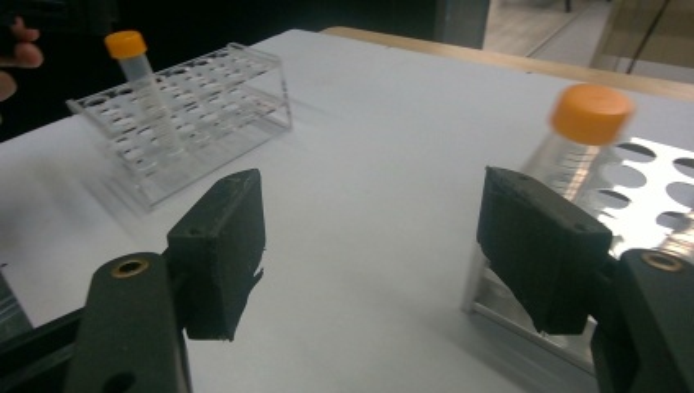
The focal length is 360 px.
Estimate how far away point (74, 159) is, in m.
0.351
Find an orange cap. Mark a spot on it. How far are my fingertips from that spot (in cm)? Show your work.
Where the fingertips would meet: pixel (374, 217), depth ~ 11.2 cm
Orange cap: pixel (593, 110), depth ~ 10.7 cm
Ahead = object depth - fingertip depth = 10.7 - 11.2 = -0.5 cm
Right of the fingertips ~ 6.6 cm
Down from the fingertips ~ -3.3 cm
Total distance = sqrt(ahead**2 + right**2 + down**2) = sqrt((-0.5)**2 + 6.6**2 + (-3.3)**2) = 7.4 cm
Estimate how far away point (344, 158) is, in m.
0.318
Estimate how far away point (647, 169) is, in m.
0.165
